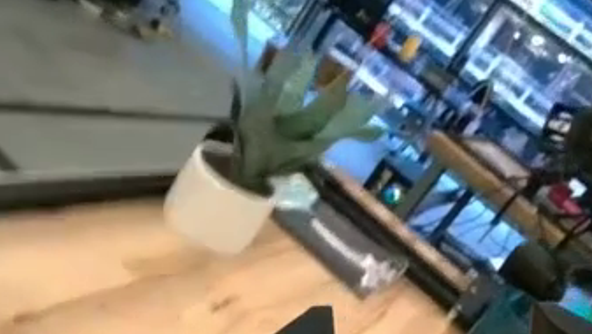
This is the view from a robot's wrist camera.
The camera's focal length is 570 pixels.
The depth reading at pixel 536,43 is 4.40 m.
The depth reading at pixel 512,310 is 0.46 m.
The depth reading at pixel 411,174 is 2.97 m.
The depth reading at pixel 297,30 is 5.11 m.
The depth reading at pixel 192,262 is 0.56 m.
